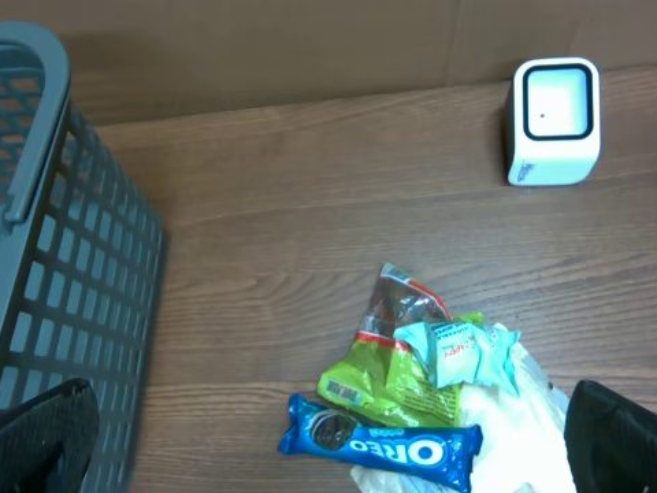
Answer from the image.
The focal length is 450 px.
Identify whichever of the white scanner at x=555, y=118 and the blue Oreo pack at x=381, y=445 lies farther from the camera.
white scanner
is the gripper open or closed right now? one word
Open
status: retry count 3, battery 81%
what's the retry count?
3 retries
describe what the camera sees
A wooden table with a pile of snack packets and crumpled wrappers near the gripper, a grey-blue plastic basket on the left and a white boxy device at the back right.
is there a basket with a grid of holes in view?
Yes, on the left.
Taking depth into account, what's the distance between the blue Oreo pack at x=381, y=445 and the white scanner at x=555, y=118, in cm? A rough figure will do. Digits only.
39
